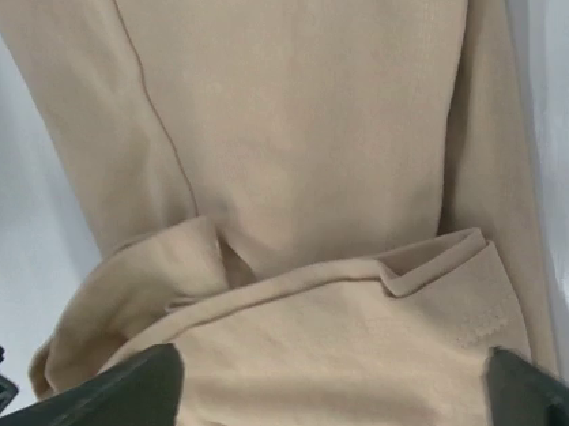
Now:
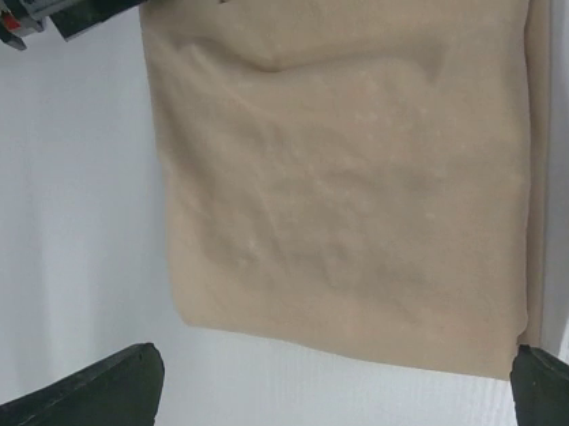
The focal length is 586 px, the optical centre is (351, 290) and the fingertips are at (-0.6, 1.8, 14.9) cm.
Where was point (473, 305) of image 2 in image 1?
out of view
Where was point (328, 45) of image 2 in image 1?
[299, 375]
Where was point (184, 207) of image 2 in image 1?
out of view
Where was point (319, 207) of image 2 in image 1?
out of view
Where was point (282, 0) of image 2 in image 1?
[235, 334]
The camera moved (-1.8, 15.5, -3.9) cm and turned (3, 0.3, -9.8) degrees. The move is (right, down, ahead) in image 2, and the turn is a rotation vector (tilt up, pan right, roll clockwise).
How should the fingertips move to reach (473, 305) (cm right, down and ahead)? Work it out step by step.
Same point in image 1: out of view, so can't triangulate
Depth by eye ~ 24.4 cm
Right of the camera = (x - centre x) * depth / focal length = (473 - 351) * 24.4 / 586 = 5.1 cm
Down from the camera = (y - centre y) * depth / focal length = (305 - 290) * 24.4 / 586 = 0.6 cm
Offset = (right, down, depth) - fingertips = (5.1, 0.6, 24.4) - (-0.6, 1.8, 14.9) = (5.7, -1.2, 9.5) cm
Would closing now pinch that exact spot? no
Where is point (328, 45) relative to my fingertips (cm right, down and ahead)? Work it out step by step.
Same point in image 1: (299, 375)
Lens distortion: small
Without the rotation = (299, 375) rotated by (-3, -0.3, 9.8) degrees = (279, 396)
Parallax in y = 396 - 45 = 351 px
Pixels from centre = 396 - 290 = 106 px
Depth = (focal length * move down - pixels from centre * move ahead) / parallax = (586 * 15.5 - 106 * (-3.9)) / 351 = (9083 - (-413.4)) / 351 = 9496.4 / 351 = 27.1 cm
Right of the camera = (x - centre x) * depth / focal length = (328 - 351) * 27.1 / 586 = -1.1 cm
Down from the camera = (y - centre y) * depth / focal length = (45 - 290) * 27.1 / 586 = -11.3 cm
Offset = (right, down, depth) - fingertips = (-1.1, -11.3, 27.1) - (-0.6, 1.8, 14.9) = (-0.5, -13.1, 12.2) cm
Would closing now pinch that exact spot? no
